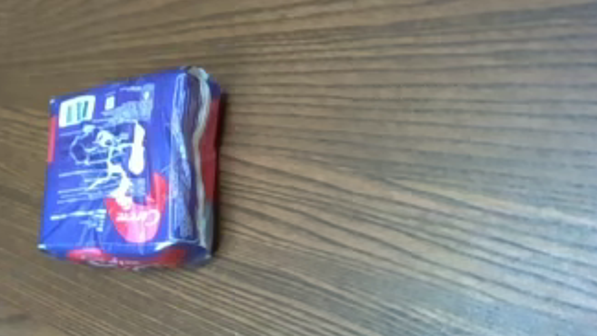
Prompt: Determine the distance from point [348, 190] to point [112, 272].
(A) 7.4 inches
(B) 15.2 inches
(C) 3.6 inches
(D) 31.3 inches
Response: A

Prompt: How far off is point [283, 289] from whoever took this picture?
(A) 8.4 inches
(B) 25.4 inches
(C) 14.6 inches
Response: C

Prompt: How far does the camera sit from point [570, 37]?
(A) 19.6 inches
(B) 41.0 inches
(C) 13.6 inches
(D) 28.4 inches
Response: C

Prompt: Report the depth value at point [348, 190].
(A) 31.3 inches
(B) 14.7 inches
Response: B

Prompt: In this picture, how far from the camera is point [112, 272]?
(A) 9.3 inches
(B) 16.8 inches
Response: B

